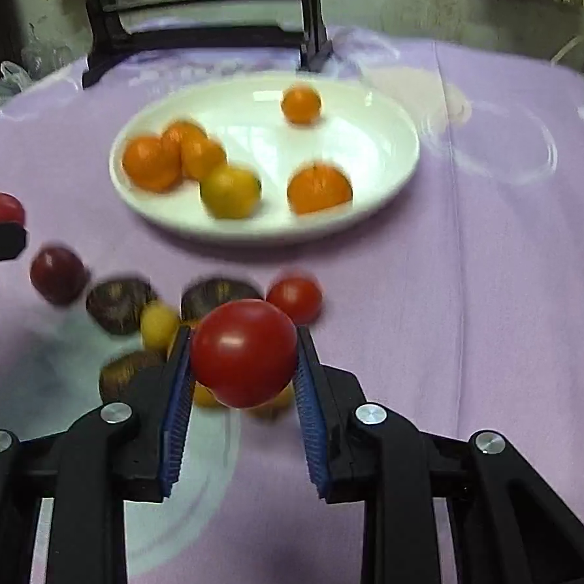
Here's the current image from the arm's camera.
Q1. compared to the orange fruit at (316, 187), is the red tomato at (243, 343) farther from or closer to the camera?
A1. Closer.

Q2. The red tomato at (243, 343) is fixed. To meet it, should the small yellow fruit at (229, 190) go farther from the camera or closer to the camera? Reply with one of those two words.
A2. Closer.

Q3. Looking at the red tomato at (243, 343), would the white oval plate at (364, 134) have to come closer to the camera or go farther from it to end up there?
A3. Closer.

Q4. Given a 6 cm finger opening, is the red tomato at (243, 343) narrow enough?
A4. Yes.

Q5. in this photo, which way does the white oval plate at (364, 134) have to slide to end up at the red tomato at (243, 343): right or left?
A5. Left.

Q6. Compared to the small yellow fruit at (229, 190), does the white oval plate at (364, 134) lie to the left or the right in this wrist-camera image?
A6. Right.

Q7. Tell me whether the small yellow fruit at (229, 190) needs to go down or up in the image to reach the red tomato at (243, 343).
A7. Down.

